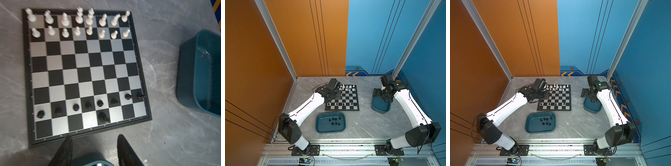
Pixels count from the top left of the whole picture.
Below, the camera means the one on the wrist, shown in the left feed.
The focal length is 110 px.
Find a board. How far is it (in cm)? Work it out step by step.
Location: (85, 63)
Edges: (25, 78), (142, 70)
Size in pixels = √((142 − 25)² + (78 − 70)²) = 117 px
Actual size ≈ 31.3 cm
Depth = focal length × actual size / size in pixels = 110 × 31.3 / 117 = 29.4 cm
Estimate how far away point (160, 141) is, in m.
0.328
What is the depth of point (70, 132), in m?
0.261
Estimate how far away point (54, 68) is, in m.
0.276
